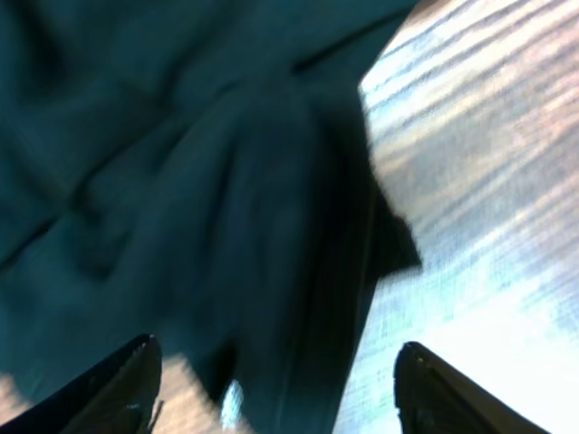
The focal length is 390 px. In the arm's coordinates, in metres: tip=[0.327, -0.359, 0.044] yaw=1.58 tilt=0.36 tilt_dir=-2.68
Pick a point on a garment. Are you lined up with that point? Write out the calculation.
Garment: pixel (139, 197)
Spot straight below the gripper: (299, 296)
Gap right in the image ≈ -0.060 m
Gap up in the image ≈ 0.034 m
Image right, in the arm's axes = (cos(yaw), sin(yaw)) = (cos(1.58), sin(1.58)) = (-0.009, 1.000)
Image up, in the arm's axes = (-sin(yaw), cos(yaw)) = (-1.000, -0.009)
Move = gap right × image right + gap up × image up = -0.060 × (-0.009, 1.000) + 0.034 × (-1.000, -0.009) = (-0.033, -0.060) m
New position = tip + move = (0.327, -0.359) + (-0.033, -0.060) = (0.294, -0.419) m
Distance to move = √((-0.033)² + (-0.060)²) = 0.068 m
Lined up (within 0.02 m)? 0.068 ≥ 0.02, so no
